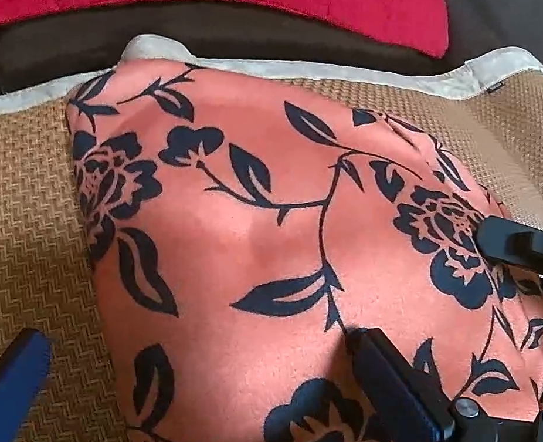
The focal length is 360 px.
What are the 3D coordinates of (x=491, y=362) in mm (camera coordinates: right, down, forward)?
(103, 61, 131)

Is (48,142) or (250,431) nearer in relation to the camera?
(250,431)

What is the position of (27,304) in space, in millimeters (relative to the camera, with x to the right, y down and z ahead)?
(-111, 39, 135)

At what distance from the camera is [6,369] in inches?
2.82

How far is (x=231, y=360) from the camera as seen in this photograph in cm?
10.1

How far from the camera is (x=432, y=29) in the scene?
1.536 ft

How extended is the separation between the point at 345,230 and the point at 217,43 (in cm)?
27.1

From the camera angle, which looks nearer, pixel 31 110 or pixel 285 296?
pixel 285 296

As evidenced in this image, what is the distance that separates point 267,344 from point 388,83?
391 millimetres

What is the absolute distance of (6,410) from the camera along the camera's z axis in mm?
65

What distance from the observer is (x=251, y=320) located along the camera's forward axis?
0.109m

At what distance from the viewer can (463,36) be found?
523 mm

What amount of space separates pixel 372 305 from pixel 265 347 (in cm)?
4.4

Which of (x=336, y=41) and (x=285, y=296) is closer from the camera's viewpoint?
(x=285, y=296)

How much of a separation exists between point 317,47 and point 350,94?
82 millimetres

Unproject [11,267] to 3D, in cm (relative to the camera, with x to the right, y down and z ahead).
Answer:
(-12.6, 2.3, 14.1)

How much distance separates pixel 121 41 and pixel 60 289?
0.794 feet

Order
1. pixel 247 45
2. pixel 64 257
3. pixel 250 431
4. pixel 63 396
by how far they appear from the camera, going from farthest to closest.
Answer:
pixel 247 45 → pixel 64 257 → pixel 63 396 → pixel 250 431

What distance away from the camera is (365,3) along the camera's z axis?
0.385m

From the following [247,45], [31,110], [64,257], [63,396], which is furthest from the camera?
[247,45]

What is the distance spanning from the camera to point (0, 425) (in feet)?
0.199

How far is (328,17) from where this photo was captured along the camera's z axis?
36.9 centimetres

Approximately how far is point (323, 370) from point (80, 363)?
0.102 meters
